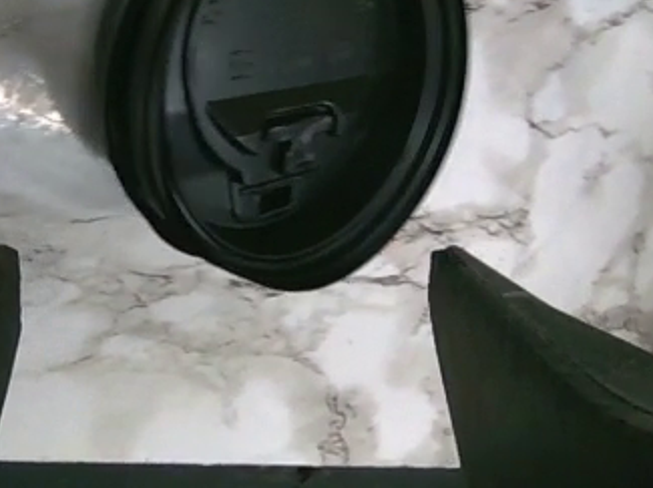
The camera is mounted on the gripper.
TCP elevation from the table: 6 centimeters
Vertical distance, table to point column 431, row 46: 3 centimeters
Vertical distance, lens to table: 17 centimeters
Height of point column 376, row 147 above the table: 3 centimeters
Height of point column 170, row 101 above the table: 3 centimeters
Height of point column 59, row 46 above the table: 0 centimeters
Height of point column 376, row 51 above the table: 2 centimeters
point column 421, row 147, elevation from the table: 3 centimeters
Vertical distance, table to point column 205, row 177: 3 centimeters
